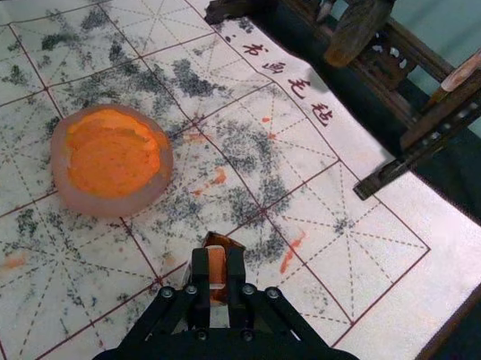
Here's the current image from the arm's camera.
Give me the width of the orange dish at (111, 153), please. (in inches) Roughly 3.6 in.
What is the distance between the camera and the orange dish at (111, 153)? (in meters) Roughly 0.279 m.
